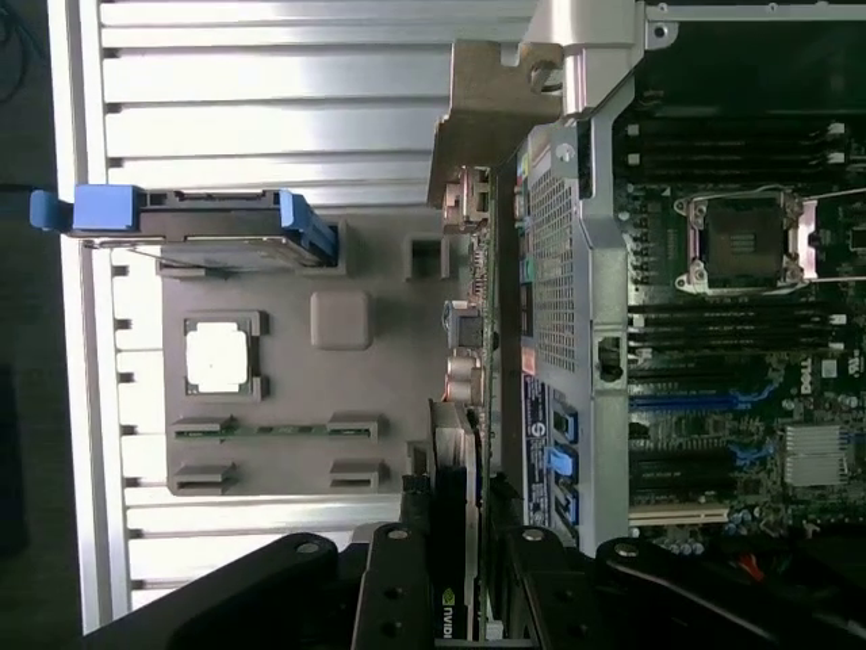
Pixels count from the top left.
the CPU socket at (747, 237)_width (m) = 0.086
the CPU socket at (747, 237) distance from viewpoint (m) = 0.387
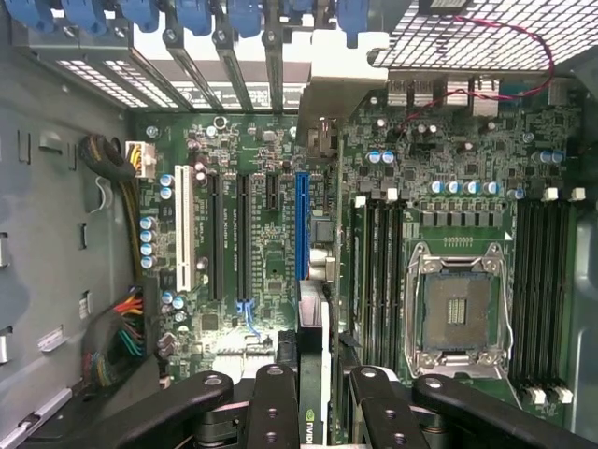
the CPU socket distance from viewpoint (m) = 0.273
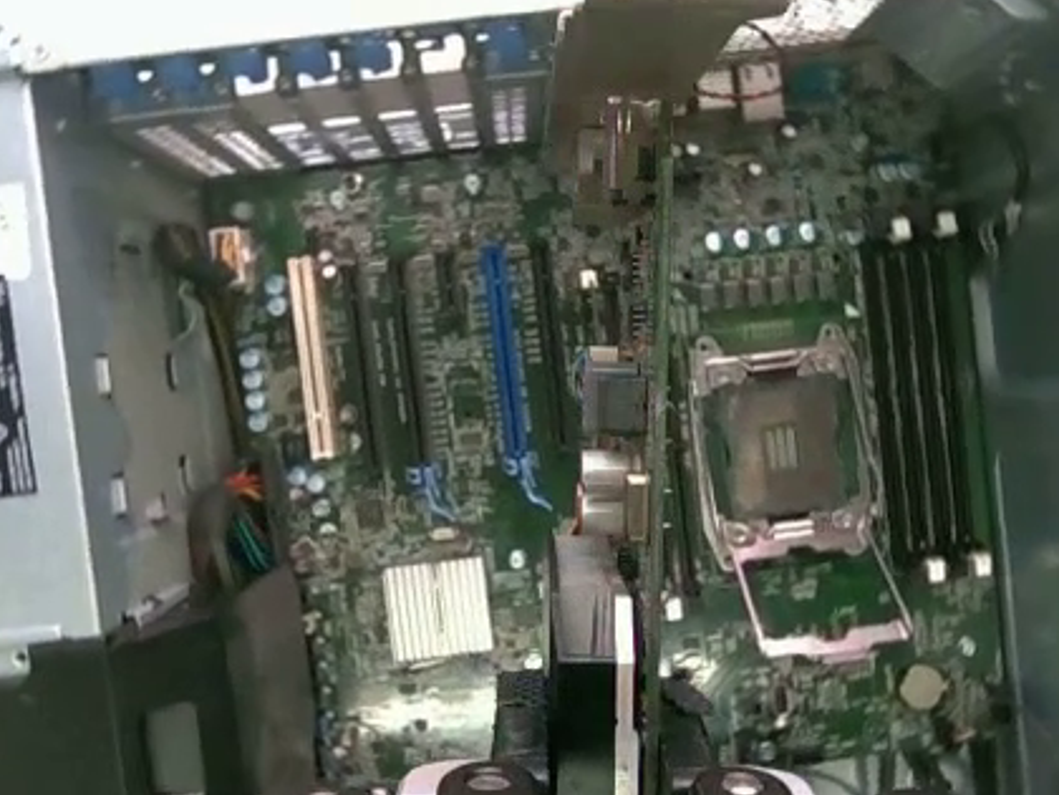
the motherboard distance from viewpoint (m) = 0.433
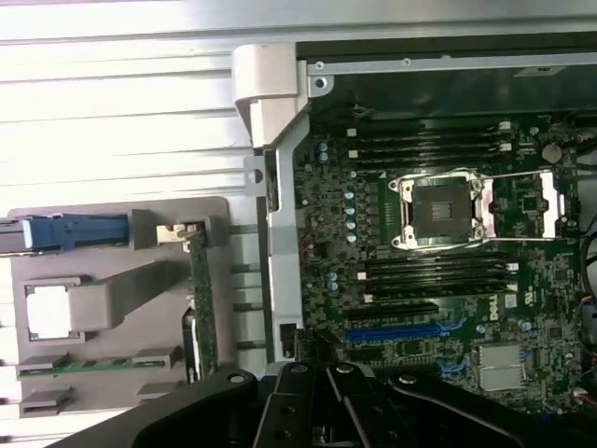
the motherboard distance from viewpoint (m) = 0.360
